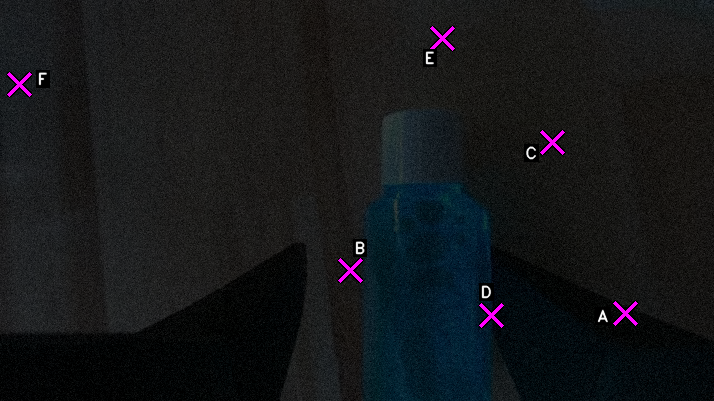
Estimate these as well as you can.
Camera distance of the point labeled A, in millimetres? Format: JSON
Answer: {"value_mm": 65}
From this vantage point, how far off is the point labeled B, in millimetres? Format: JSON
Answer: {"value_mm": 111}
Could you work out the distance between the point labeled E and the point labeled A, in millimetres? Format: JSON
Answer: {"value_mm": 85}
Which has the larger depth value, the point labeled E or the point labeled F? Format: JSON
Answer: {"value": "point labeled F"}
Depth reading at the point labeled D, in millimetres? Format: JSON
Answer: {"value_mm": 96}
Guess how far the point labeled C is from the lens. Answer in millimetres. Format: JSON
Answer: {"value_mm": 100}
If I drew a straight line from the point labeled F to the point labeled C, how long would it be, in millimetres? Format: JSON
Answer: {"value_mm": 195}
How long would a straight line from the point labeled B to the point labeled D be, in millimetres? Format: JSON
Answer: {"value_mm": 42}
